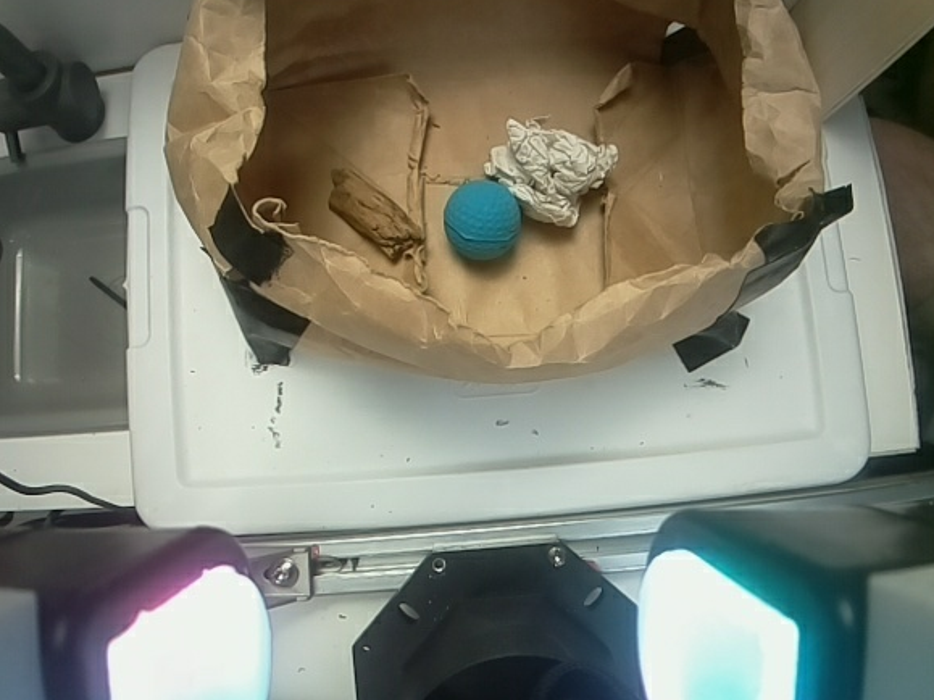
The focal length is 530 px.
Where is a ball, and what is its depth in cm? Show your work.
Pixel: (481, 221)
Edges: (483, 179), (483, 262)
Size in pixels = 262 − 179 = 83 px
True size ≈ 4.2 cm
Depth = focal length × true size ÷ size in pixels = 530 × 4.2 ÷ 83 = 26.8 cm
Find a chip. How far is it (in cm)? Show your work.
Pixel: (375, 207)
Edges: (358, 231), (387, 197)
Size in pixels = √((387 − 358)² + (231 − 197)²) = 45 px
True size ≈ 2.4 cm
Depth = focal length × true size ÷ size in pixels = 530 × 2.4 ÷ 45 = 28.3 cm
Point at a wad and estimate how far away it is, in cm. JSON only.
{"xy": [550, 166], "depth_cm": 27.1}
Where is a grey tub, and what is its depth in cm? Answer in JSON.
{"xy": [25, 287], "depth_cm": 35.0}
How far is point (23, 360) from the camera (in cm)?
34.1
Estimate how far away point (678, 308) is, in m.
0.176
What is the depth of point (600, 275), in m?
0.294
